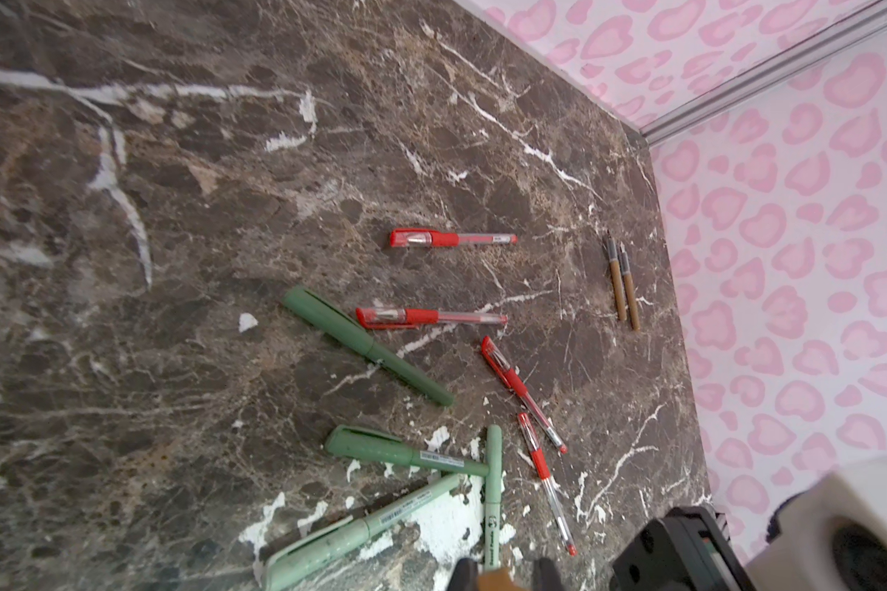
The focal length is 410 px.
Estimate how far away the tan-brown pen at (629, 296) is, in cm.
57.3
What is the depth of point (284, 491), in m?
0.228
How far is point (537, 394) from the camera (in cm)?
41.4
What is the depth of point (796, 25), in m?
0.609
